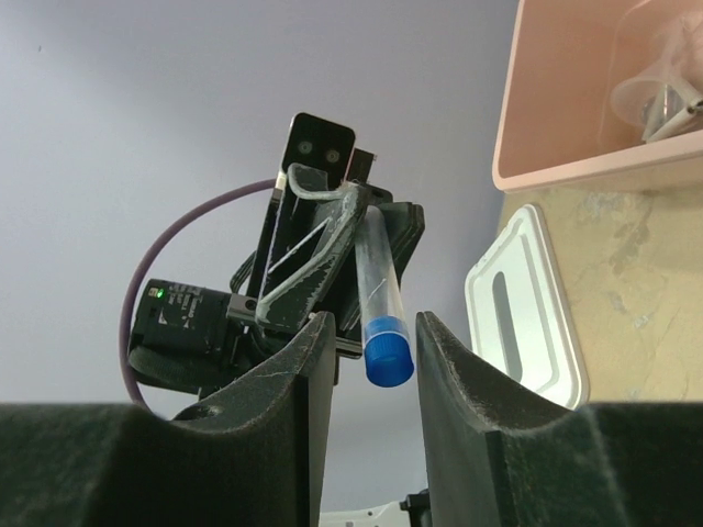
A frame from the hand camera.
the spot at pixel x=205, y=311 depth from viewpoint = 290 millimetres
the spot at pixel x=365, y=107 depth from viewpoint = 753 millimetres
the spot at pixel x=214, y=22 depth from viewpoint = 705 millimetres
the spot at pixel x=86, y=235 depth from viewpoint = 711 millimetres
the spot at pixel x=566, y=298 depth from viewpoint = 549 millimetres
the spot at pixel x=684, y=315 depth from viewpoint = 384 millimetres
